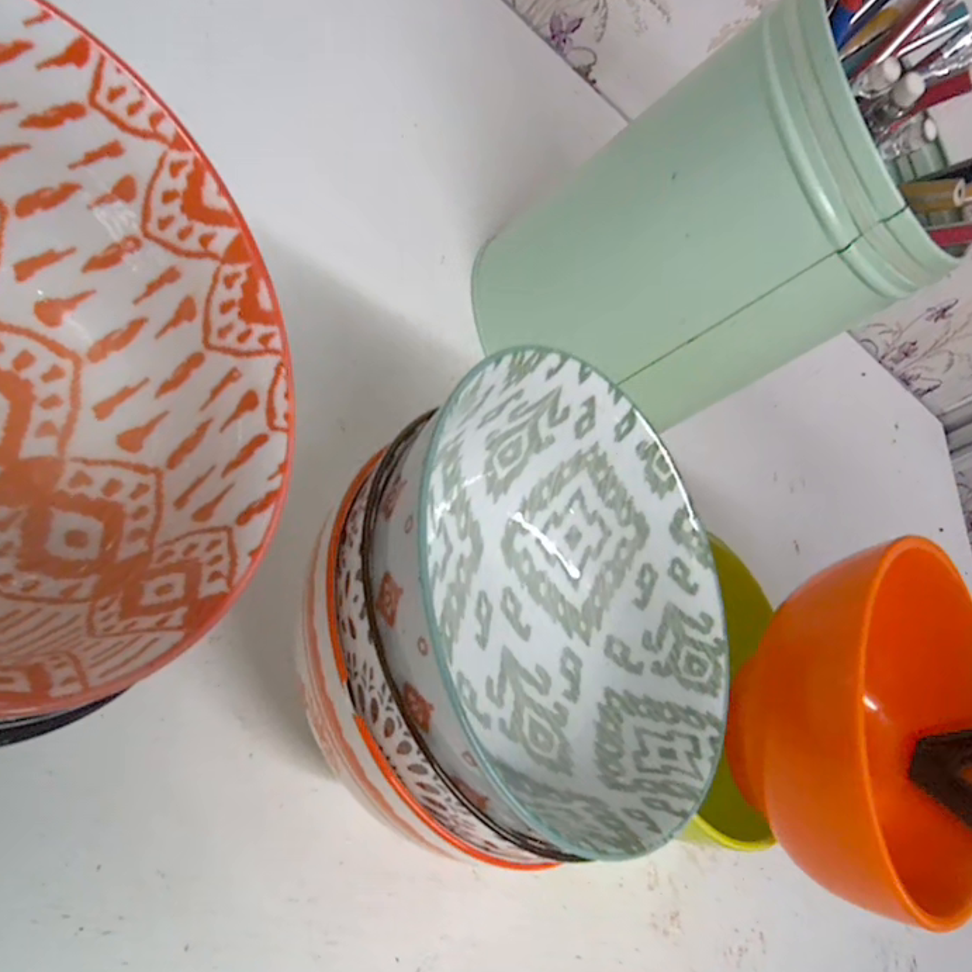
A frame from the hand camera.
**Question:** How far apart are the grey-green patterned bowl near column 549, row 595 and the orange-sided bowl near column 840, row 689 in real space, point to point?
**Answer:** It's about 3.4 inches.

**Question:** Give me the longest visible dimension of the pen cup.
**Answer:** Probably 6.1 inches.

